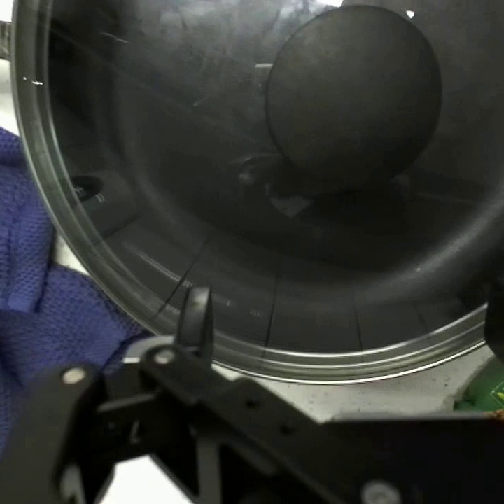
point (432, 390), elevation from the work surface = 0.0 cm
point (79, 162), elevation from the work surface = 4.2 cm
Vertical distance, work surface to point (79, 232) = 5.7 cm
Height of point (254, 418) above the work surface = 22.1 cm
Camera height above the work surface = 29.4 cm
